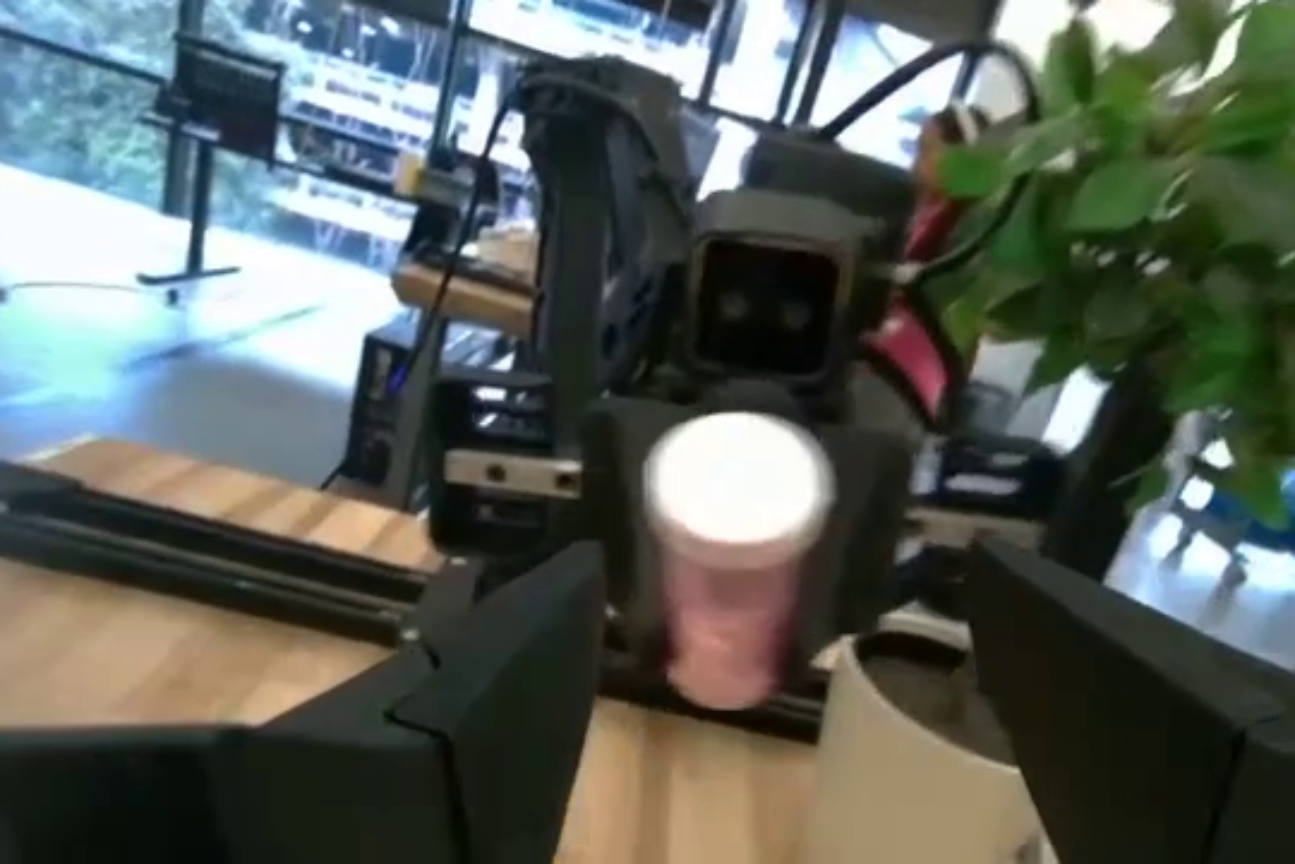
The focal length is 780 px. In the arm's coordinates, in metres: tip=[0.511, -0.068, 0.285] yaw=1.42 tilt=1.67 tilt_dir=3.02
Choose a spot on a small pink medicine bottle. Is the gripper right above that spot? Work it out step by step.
Small pink medicine bottle: at (739, 471)
Going straight down, the gripper lands at: (784, 575)
Error right in the picture ≈ -0.009 m
Error up in the picture ≈ 0.011 m
Picture right, in the arm's axes = (cos(yaw), sin(yaw)) = (cos(1.42), sin(1.42)) = (0.150, 0.989)
Picture up, in the arm's axes = (-sin(yaw), cos(yaw)) = (-0.989, 0.150)
Move = error right · picture right + error up · picture up = -0.009 · (0.150, 0.989) + 0.011 · (-0.989, 0.150) = (-0.012, -0.007) m
Goal = tip + move = (0.511, -0.068) + (-0.012, -0.007) = (0.499, -0.075) m
Distance to move = √((-0.012)² + (-0.007)²) = 0.014 m
Lined up (within 0.02 m)? 0.014 < 0.02, so yes
